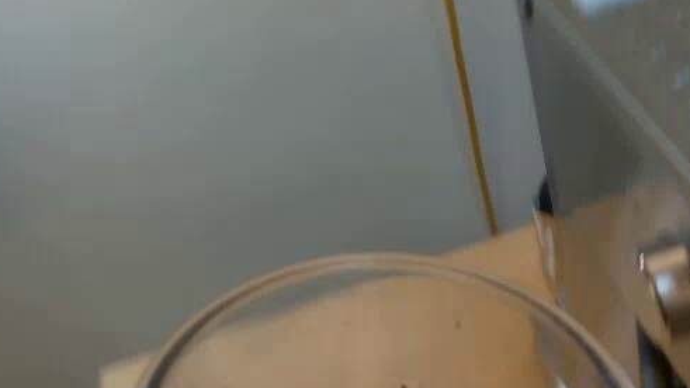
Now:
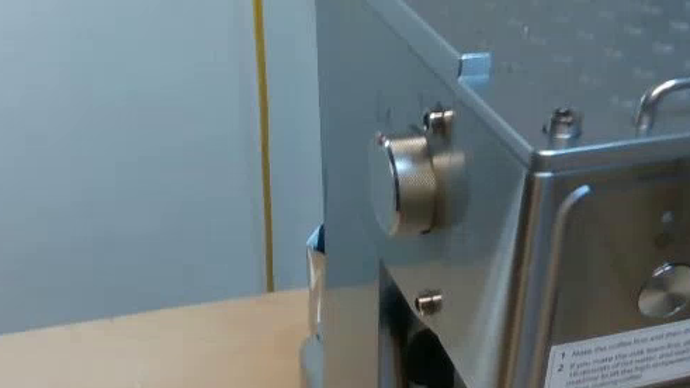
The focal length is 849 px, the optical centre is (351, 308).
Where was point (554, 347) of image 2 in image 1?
out of view
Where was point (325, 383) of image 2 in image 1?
hidden
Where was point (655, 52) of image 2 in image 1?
out of view
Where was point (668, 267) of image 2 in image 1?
out of view
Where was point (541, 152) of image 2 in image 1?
out of view
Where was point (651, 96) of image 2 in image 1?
out of view
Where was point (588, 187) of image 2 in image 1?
out of view
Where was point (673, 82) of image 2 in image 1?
out of view
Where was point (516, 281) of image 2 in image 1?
out of view
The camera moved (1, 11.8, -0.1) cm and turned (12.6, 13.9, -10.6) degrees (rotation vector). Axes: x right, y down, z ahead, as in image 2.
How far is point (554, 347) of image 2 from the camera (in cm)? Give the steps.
Match in image 1: out of view, so can't triangulate
Estimated depth ≈ 25.4 cm
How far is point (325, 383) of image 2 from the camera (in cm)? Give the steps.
Match in image 1: hidden, so can't triangulate
Estimated depth ≈ 52.7 cm
